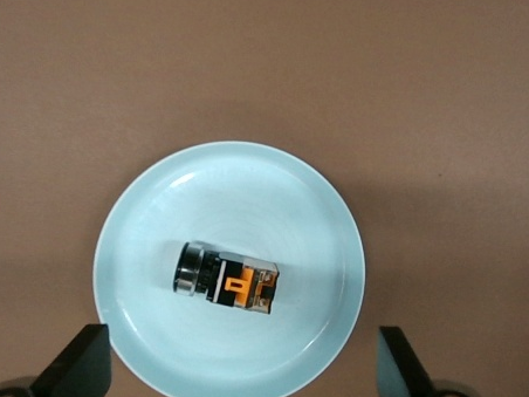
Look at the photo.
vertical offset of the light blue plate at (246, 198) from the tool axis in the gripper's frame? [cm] 3.5 cm up
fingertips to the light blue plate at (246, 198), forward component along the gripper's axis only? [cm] 16.4 cm
